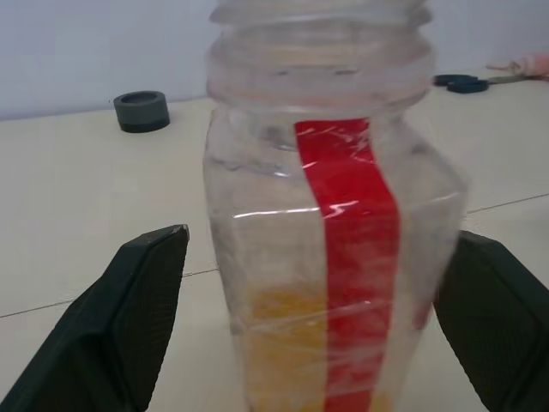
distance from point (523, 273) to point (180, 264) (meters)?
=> 0.081 meters
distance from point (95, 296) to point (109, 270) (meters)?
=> 0.007 meters
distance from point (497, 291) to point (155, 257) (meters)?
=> 0.073 meters
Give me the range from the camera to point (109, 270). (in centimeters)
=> 6.9 centimeters
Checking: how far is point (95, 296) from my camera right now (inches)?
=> 2.5 inches
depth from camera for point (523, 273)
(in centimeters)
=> 6.9 centimeters
